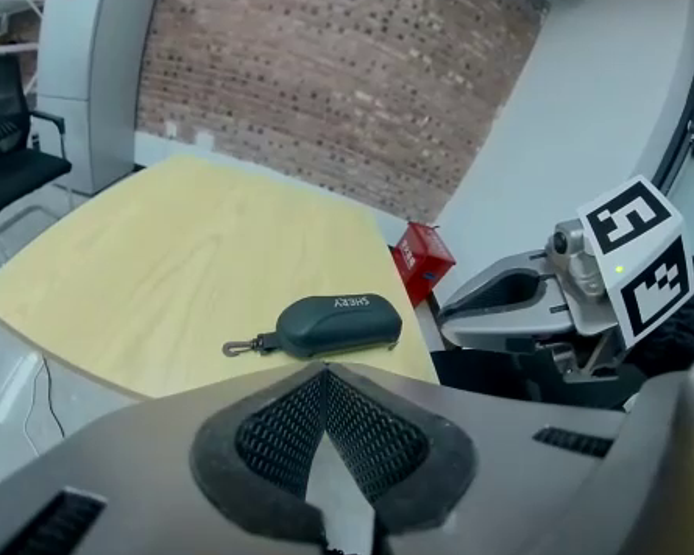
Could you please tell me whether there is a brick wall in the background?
Yes, there is a brick wall in the background.
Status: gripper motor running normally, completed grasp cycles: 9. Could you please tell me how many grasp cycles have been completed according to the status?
9 grasp cycles.
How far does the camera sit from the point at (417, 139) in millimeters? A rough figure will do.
The depth is 1503 millimeters.
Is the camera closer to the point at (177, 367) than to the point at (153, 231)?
Yes
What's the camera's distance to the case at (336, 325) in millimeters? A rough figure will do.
Somewhere near 243 millimeters.
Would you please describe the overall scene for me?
A dark green case with a clip sits on a light wooden table in an indoor room. Gripper jaws are in the foreground, and another gripper with black-and-white markers is on the right. A brick wall, a dark chair and a red object can be seen beyond the table.
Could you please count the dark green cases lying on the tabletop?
There is one dark green case on the tabletop.
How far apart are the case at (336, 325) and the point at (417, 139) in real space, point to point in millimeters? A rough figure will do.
Just about 1715 millimeters.
